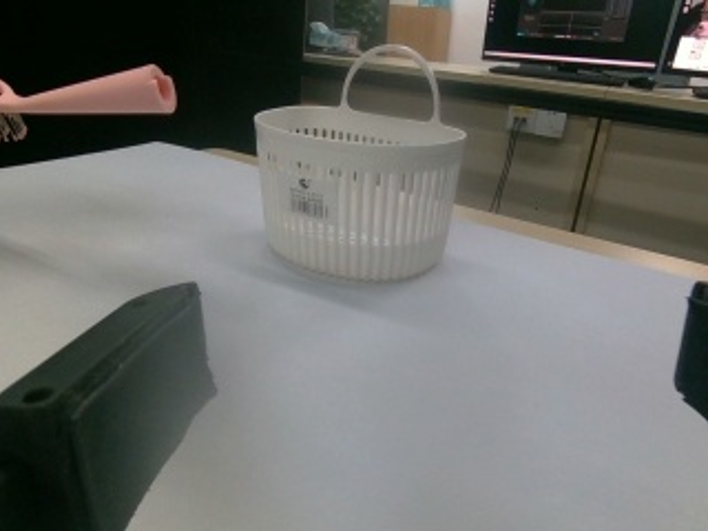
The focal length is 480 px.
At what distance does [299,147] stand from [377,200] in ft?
0.198

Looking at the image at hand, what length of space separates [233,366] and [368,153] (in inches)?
5.83

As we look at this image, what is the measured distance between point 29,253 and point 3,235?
4.9 centimetres

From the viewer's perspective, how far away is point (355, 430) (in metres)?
0.222

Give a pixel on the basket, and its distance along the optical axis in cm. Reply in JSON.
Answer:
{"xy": [359, 200], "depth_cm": 31.5}

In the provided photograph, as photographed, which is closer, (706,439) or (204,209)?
(706,439)

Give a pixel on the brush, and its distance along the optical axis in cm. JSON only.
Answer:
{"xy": [49, 98], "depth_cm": 31.8}

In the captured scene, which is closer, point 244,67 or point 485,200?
point 244,67

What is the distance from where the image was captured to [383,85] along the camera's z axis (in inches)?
62.97

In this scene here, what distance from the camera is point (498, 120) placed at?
1.445 m

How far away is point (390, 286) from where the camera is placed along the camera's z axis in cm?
34.4

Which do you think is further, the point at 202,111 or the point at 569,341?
the point at 202,111

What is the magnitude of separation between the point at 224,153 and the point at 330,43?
1.471m

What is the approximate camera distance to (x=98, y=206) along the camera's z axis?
47.0 cm

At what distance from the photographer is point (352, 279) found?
1.148 ft

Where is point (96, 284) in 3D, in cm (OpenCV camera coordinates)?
(-17.2, 1.3, 33.8)

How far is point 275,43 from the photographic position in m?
1.412

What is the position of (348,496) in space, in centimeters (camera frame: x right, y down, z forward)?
(-0.2, 9.1, 19.0)

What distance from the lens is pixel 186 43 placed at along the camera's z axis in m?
1.279
